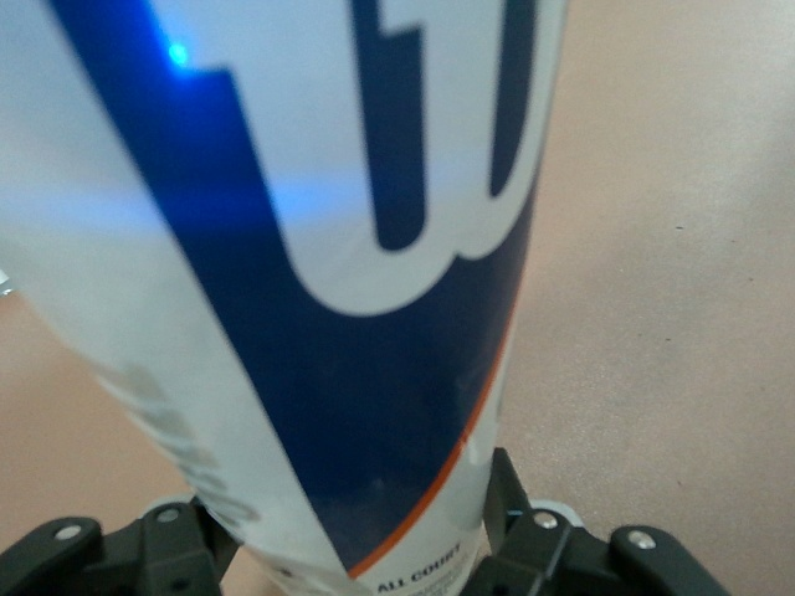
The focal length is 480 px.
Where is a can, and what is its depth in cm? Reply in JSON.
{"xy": [336, 273], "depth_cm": 5.2}
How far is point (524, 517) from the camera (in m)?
0.114
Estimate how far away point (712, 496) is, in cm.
17.9
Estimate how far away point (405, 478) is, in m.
0.078
